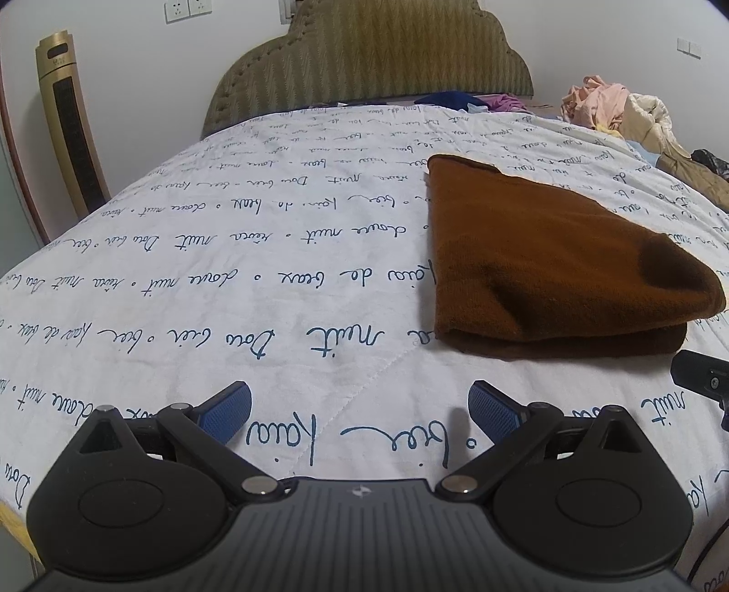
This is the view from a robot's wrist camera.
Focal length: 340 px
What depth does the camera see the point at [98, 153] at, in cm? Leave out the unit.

84.3

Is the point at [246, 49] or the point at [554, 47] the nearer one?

point at [246, 49]

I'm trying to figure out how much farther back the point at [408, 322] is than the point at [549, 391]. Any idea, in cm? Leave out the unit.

4.7

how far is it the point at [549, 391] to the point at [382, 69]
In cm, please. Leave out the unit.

153.0

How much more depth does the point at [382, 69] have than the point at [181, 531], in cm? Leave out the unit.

120.5

